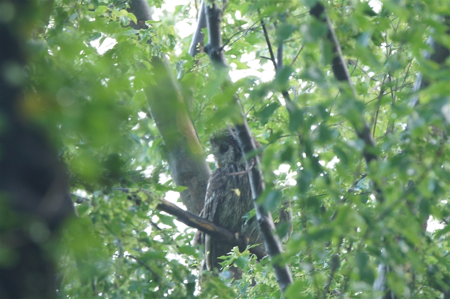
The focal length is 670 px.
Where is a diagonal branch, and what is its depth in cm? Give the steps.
Pixel: (196, 221)
Edge pixels: (114, 188), (265, 255)
Apparent span = sqrt((265 - 114)**2 + (255 - 188)**2) = 165 px
True span ~ 58.1 cm
Depth = focal length * true span / apparent span = 670 * 58.1 / 165 = 235.9 cm
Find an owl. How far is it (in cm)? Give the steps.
Pixel: (227, 197)
Edge pixels: (219, 268), (230, 129)
Apparent span = sqrt((230 - 219)**2 + (268 - 129)**2) = 139 px
True span ~ 58.1 cm
Depth = focal length * true span / apparent span = 670 * 58.1 / 139 = 280.1 cm
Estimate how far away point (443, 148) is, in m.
1.43
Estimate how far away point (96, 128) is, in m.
1.25
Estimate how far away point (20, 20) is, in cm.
128.7
